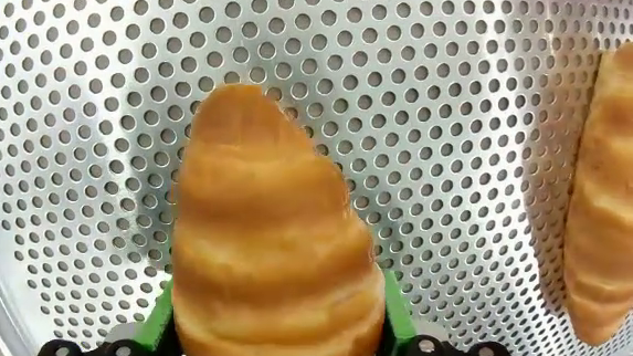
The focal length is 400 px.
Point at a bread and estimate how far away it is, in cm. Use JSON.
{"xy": [277, 294], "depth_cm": 9.4}
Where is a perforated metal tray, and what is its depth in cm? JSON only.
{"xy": [430, 34], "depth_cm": 11.9}
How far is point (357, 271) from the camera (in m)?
0.10
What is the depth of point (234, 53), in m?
0.12
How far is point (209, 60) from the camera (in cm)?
11.9
